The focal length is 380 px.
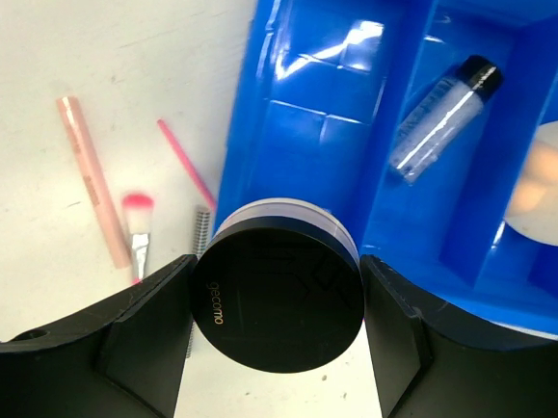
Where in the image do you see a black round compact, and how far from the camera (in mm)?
(278, 302), 126 mm

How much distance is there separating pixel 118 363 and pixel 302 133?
0.725 feet

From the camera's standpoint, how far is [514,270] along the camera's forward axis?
29.9 cm

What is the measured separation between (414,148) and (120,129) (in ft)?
0.684

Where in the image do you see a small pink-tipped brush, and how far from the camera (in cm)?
(138,223), 29.6 cm

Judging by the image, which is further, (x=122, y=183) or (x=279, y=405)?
(x=279, y=405)

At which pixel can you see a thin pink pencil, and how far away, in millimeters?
(185,163), 285 millimeters

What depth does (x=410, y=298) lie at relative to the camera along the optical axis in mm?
95

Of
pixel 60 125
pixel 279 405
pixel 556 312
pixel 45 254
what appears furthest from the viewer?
pixel 279 405

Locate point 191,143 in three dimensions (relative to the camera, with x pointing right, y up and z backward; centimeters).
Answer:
(-6.4, 4.8, -28.2)

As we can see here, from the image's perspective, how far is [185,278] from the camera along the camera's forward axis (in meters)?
0.131

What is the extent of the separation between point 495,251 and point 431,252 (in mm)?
52

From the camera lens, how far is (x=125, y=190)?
29.0cm

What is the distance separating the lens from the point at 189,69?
270 millimetres

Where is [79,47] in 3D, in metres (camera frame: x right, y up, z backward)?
(-0.138, 0.111, -0.266)

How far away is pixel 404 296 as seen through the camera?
9.6 centimetres

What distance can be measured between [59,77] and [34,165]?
6.7cm

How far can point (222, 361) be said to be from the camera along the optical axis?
0.325 metres

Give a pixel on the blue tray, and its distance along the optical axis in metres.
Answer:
[318, 128], 0.276 metres

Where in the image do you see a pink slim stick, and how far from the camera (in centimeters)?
[92,176], 28.1 centimeters

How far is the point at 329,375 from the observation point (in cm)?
32.9

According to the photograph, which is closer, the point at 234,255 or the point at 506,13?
the point at 234,255
